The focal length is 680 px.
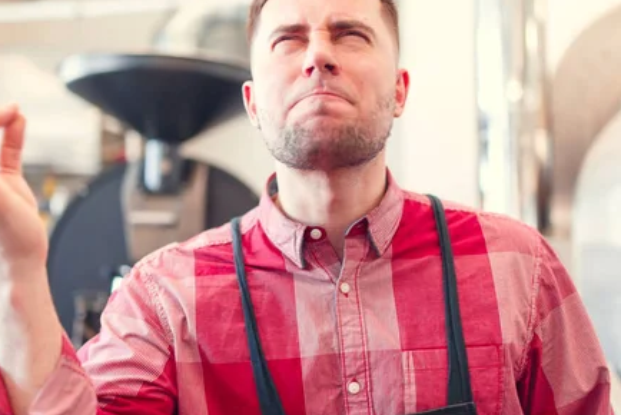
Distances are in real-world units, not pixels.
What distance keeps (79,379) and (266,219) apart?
0.37 meters

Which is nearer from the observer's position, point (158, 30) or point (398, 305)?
point (398, 305)

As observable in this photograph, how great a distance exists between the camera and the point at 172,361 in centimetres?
83

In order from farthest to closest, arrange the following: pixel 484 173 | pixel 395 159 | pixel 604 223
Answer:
pixel 395 159, pixel 484 173, pixel 604 223

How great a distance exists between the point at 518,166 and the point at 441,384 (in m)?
0.78

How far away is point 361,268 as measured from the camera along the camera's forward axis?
882 mm

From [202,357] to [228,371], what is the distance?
0.04 metres

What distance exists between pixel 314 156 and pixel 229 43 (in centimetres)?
180

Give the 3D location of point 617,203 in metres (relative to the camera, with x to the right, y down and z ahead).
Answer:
(0.53, -0.01, 1.18)

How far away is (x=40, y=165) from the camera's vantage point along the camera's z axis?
232 cm

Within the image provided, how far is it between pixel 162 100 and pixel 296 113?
18.8 inches

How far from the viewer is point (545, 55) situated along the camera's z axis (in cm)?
177

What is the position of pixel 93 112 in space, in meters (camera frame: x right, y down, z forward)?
(-0.75, -0.33, 2.33)

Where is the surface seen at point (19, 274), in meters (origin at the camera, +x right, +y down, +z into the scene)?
(-0.25, 0.06, 0.58)

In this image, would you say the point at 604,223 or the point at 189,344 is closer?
the point at 189,344

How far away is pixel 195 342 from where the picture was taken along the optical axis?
84 centimetres

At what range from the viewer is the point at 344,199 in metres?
0.92

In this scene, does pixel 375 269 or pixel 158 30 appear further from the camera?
pixel 158 30

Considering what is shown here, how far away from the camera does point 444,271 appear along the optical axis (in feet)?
2.91

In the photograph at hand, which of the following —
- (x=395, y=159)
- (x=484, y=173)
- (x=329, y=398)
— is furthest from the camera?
(x=395, y=159)

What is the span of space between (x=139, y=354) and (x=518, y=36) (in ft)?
3.68

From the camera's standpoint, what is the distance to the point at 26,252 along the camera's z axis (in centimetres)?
58

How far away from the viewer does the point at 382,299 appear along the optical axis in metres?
0.87
